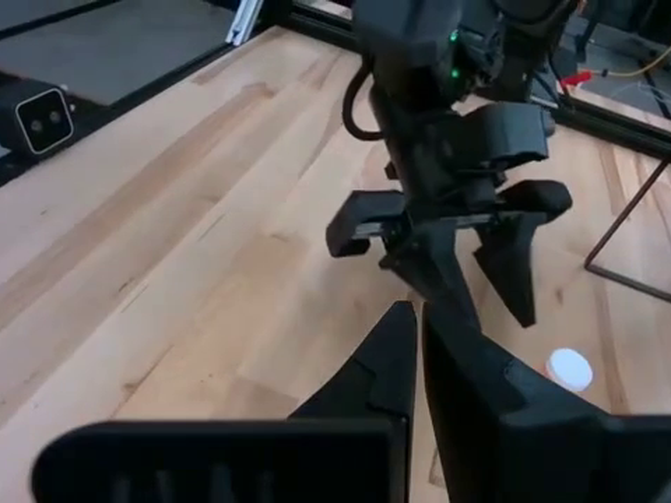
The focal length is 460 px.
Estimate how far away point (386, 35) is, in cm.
25.6
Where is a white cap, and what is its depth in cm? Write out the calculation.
Position in the image: (569, 368)
Edges: (551, 356), (589, 384)
Size in pixels = √((589 − 551)² + (384 − 356)²) = 47 px
True size ≈ 2.6 cm
Distance = focal length × true size ÷ size in pixels = 460 × 2.6 ÷ 47 = 25.4 cm
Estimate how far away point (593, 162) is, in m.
0.612
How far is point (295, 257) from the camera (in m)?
0.365
